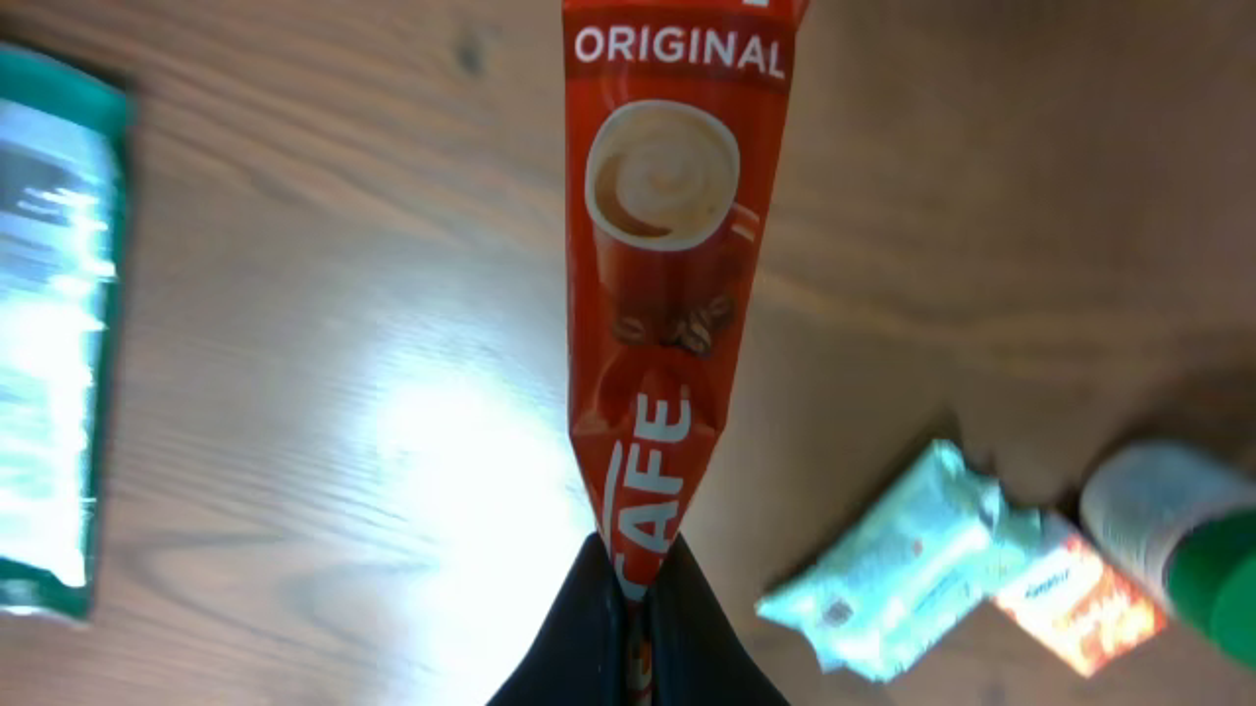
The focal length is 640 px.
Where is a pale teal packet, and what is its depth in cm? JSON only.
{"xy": [939, 546], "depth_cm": 31.6}
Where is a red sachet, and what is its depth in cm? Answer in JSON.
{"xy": [678, 61], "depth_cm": 6.7}
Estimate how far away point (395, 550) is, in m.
0.352
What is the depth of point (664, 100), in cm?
6.7
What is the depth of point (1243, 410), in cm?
31.8
